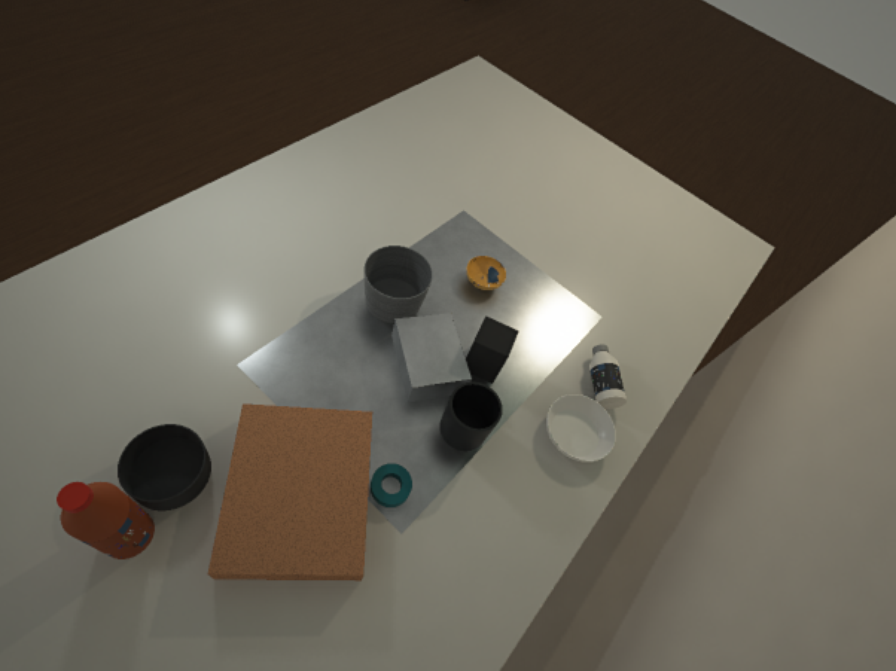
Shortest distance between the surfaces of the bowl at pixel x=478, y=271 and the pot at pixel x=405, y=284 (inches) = 4
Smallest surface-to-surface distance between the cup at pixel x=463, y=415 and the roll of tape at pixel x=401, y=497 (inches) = 3
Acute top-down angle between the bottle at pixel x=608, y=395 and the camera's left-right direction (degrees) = 89
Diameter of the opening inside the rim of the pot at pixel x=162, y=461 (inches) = 4
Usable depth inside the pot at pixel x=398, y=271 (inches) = 3
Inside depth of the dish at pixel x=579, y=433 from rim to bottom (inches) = 1
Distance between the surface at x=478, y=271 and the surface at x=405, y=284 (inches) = 6
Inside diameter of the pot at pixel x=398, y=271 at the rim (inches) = 5
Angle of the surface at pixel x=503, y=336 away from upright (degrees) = 90
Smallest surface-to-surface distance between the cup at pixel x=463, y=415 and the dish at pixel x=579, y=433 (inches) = 4
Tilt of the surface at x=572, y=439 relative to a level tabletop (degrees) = 0
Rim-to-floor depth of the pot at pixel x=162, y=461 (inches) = 2
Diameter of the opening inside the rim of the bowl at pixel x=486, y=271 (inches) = 3
